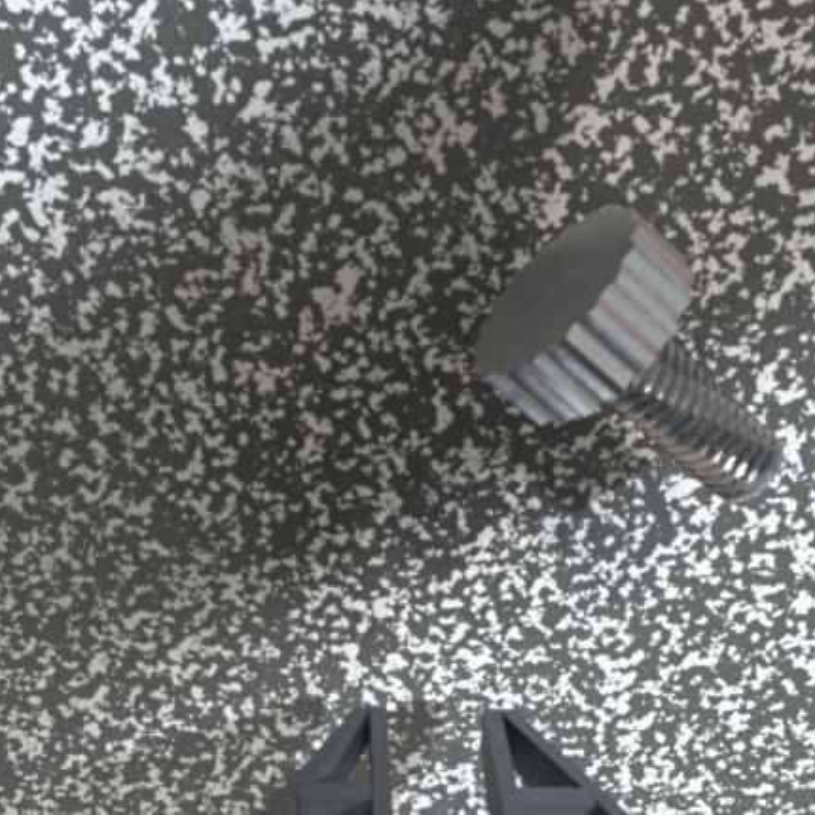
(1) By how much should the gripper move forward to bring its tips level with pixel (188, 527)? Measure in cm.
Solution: 0.8 cm.
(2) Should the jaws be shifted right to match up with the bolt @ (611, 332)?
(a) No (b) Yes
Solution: (b)
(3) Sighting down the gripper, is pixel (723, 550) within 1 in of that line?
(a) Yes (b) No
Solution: (b)
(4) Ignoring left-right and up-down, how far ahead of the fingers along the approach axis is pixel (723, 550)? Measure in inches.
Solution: 0.3 in.
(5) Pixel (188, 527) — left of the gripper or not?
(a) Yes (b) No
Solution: (a)
